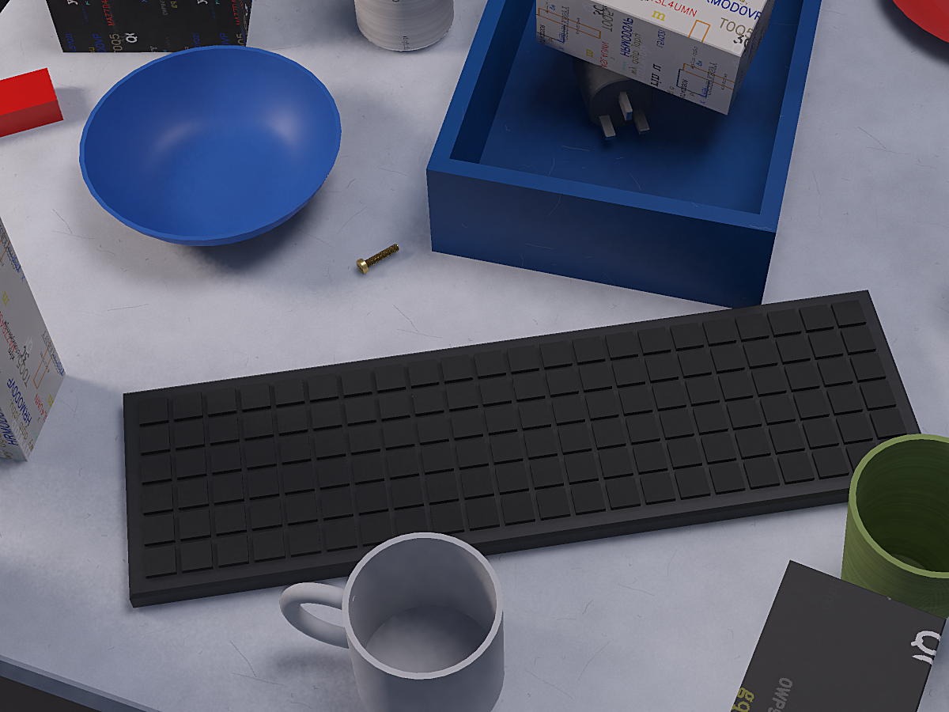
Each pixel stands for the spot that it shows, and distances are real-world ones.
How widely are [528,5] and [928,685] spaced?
519 millimetres

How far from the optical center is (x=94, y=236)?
0.98 metres

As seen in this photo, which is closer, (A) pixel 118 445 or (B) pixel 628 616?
(B) pixel 628 616

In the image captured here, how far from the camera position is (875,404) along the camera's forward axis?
878mm

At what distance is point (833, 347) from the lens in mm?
901

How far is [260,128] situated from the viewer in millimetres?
1021

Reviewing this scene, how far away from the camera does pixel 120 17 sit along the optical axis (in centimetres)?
104.5

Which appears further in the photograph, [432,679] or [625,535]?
[625,535]

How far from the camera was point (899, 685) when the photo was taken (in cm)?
63.5

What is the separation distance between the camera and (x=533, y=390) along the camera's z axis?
35.01 inches

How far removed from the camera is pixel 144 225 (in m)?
0.96

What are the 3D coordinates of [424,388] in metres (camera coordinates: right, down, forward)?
(-0.028, 0.018, 0.895)

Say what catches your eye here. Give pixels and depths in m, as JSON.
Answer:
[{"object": "keyboard", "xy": [505, 444], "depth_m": 0.870}, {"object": "cup", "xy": [901, 523], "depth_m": 0.820}]

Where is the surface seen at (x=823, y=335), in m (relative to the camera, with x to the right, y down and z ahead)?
(0.199, -0.011, 0.906)

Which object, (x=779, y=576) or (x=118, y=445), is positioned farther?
(x=118, y=445)

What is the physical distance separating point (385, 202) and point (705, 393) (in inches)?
9.53

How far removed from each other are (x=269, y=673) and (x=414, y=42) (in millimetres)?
447

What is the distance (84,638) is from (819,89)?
22.62 inches
